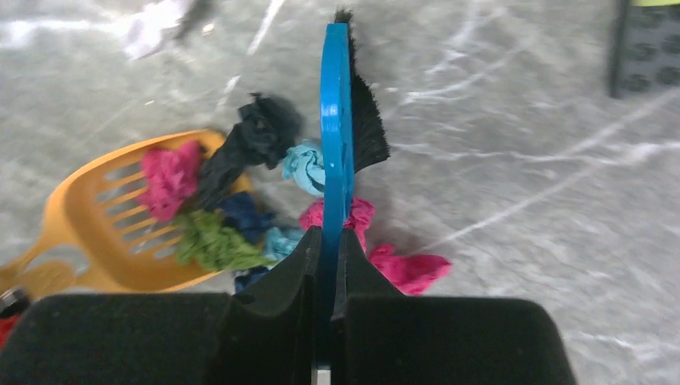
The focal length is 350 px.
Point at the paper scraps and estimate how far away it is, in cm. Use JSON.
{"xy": [240, 216], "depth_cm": 23.4}
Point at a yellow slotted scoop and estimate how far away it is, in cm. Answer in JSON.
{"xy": [95, 233], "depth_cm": 21.8}
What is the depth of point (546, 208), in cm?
24.2
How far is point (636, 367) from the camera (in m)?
0.322
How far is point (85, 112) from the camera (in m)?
0.221
